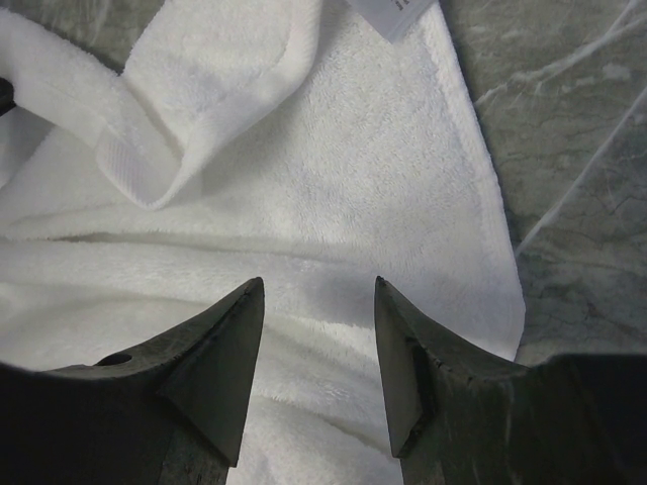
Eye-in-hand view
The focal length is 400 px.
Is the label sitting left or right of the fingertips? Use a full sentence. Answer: The side of the gripper that the label is on is the right.
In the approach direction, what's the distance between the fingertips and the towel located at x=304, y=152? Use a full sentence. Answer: In the gripper's forward direction, the gap from the tips to the towel measures 7.8cm.
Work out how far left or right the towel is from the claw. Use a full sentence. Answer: The sideways correction needed to align the end effector with the towel is 0.9cm to the left.
